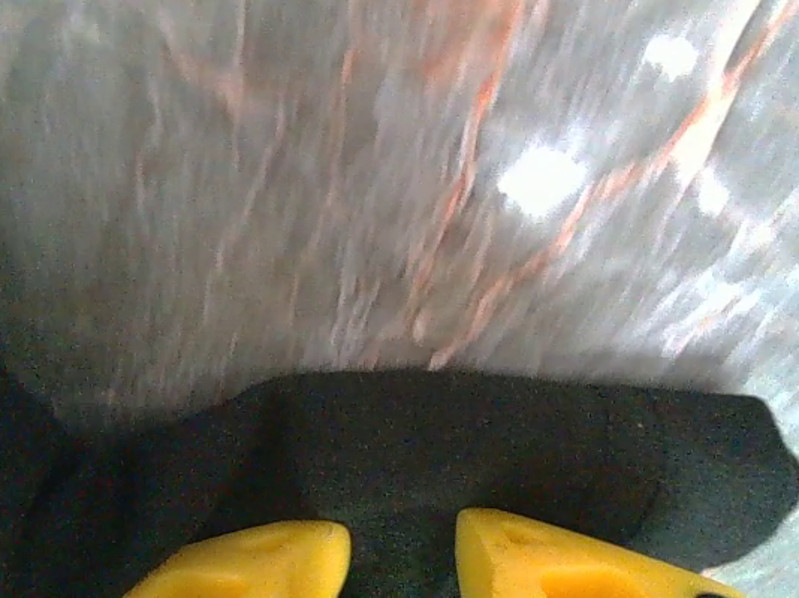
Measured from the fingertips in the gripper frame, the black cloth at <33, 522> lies 0.039 m to the left, 0.024 m up and 0.022 m back.
